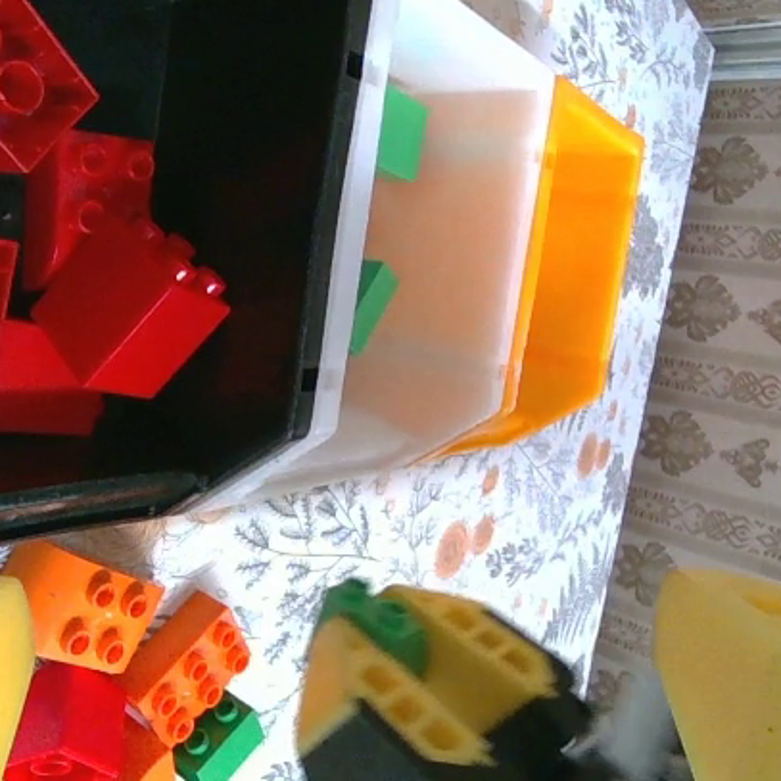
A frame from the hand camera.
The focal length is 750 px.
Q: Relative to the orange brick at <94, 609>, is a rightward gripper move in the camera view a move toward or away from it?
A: Away from
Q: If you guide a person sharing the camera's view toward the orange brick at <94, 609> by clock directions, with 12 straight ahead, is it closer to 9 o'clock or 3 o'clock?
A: 9 o'clock
